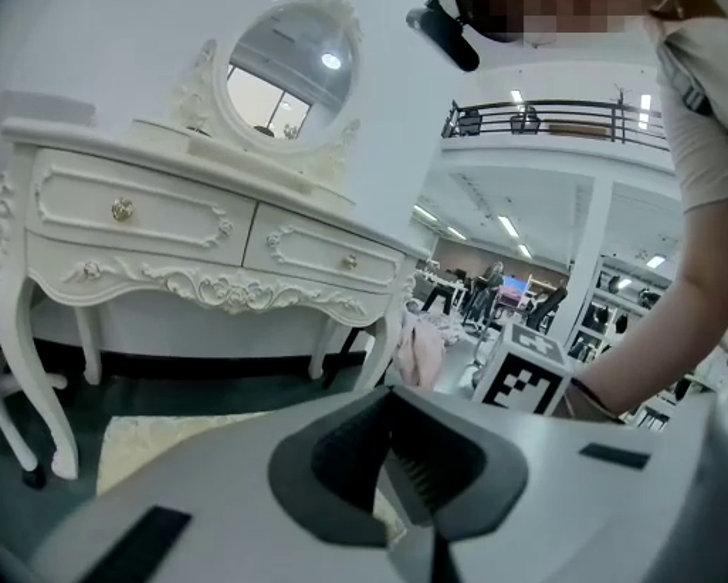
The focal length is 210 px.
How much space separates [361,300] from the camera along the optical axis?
523mm

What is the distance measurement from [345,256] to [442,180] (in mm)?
3886

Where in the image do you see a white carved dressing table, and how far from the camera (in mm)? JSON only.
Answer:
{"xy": [186, 227], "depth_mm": 280}

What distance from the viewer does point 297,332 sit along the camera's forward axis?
97.9cm

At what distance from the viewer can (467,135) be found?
8.819 ft

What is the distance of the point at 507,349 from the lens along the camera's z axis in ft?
0.472

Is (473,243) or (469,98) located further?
(473,243)

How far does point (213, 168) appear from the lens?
0.259 m

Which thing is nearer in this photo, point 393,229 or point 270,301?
point 270,301

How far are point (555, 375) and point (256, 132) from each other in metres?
0.859

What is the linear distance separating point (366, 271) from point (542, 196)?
348.4 centimetres

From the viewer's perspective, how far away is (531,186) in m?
2.304

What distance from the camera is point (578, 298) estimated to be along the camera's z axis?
58.11 inches

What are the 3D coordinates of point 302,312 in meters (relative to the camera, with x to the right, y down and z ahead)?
(-0.276, 0.097, 0.960)

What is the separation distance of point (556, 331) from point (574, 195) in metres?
1.832

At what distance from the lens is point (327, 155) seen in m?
0.704

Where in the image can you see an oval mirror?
[284,73]

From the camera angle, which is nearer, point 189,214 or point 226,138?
point 189,214

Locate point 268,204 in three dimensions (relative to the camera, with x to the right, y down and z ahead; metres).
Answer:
(-0.167, -0.149, 0.344)
